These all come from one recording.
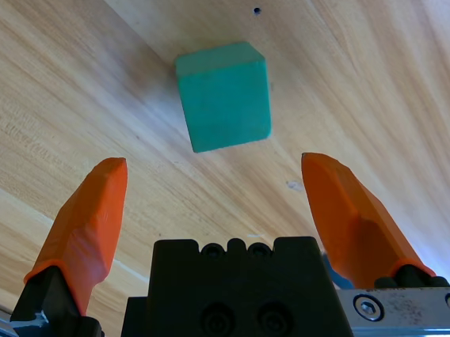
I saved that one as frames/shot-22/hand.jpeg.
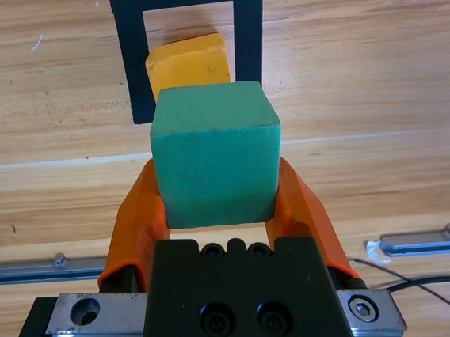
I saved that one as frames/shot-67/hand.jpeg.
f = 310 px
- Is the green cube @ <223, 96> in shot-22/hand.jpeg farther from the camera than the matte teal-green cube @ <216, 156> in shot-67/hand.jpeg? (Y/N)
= Y
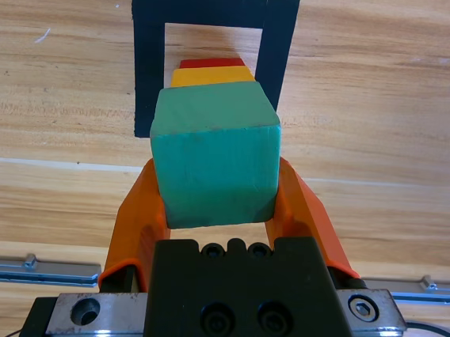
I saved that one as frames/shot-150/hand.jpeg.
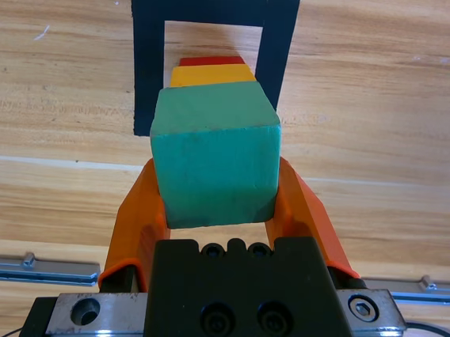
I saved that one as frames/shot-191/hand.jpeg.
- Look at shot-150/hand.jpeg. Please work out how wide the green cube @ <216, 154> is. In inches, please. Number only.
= 1.6
